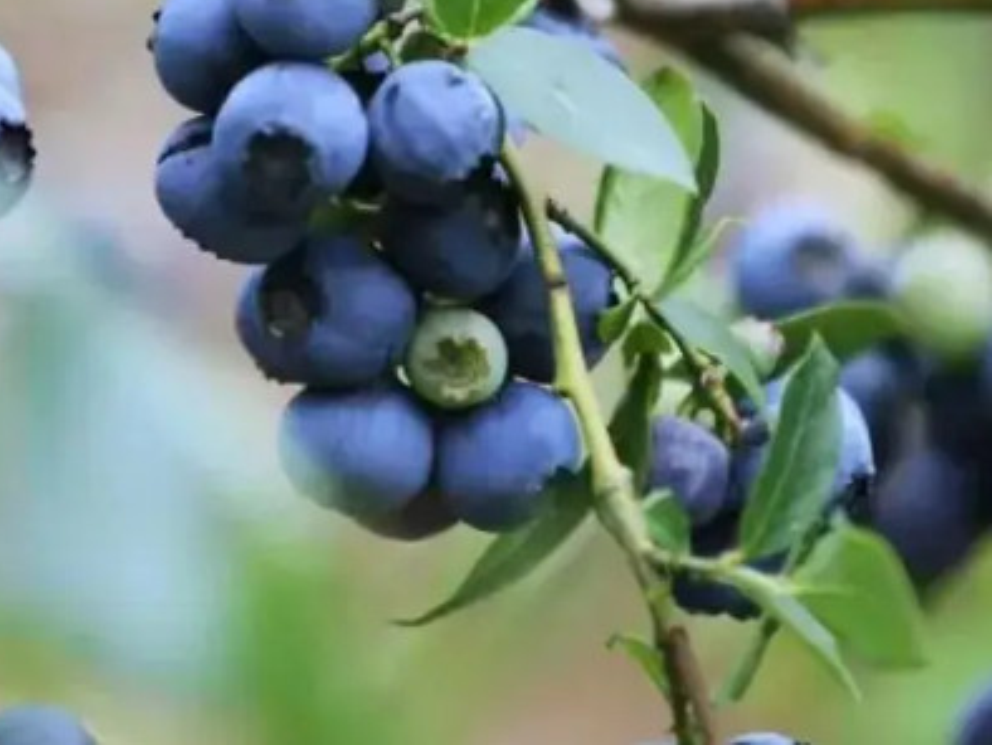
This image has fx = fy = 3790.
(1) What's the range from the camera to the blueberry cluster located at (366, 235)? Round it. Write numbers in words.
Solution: Thirty-five centimetres.
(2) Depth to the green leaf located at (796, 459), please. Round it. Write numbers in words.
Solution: Thirty-four centimetres.
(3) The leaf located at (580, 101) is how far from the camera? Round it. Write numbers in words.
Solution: Thirty-four centimetres.
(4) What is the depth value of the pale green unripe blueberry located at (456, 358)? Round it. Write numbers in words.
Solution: Thirty-five centimetres.
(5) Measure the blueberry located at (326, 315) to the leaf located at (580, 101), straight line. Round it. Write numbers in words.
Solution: Three centimetres.
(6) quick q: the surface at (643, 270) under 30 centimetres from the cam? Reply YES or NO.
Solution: NO.
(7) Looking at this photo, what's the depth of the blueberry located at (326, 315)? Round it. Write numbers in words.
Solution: Thirty-four centimetres.
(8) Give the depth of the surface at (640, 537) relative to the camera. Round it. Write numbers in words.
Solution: Thirty-three centimetres.
